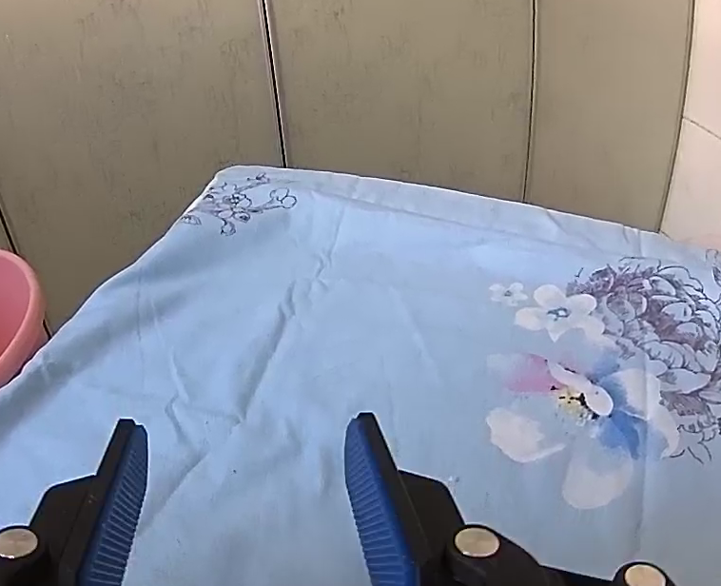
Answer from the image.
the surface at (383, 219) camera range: 381 mm
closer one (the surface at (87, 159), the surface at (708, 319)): the surface at (708, 319)
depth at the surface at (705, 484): 227 mm
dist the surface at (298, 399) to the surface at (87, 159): 552 mm
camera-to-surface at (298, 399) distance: 276 mm
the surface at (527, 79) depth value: 819 mm
